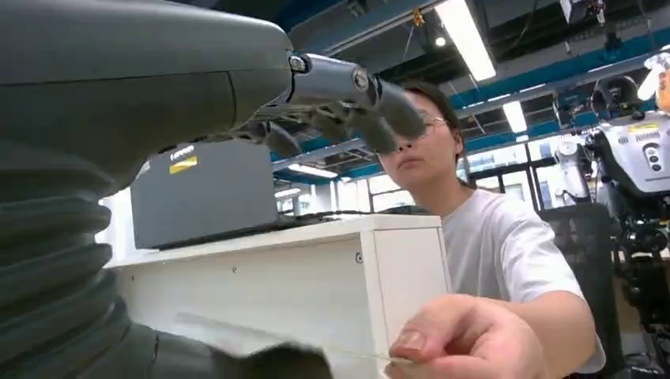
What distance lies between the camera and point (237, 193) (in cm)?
41.0

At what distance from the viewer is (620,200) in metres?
1.570

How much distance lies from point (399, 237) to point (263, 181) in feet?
0.555

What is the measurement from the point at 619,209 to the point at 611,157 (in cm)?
26.1

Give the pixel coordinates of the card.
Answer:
[348,352]

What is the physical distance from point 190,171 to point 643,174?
1.818 metres

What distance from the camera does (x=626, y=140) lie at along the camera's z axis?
4.892ft

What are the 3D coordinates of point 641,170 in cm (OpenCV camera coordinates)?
(130.9, -8.8, 145.5)

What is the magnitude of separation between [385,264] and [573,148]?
5.626 ft

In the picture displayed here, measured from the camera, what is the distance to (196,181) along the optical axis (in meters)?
0.440

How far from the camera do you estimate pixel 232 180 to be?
1.359 ft

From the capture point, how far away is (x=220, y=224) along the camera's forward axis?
420mm

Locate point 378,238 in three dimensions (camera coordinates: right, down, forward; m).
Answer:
(0.039, 0.049, 0.349)

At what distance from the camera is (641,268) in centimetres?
153.6

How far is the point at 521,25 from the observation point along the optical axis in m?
2.878
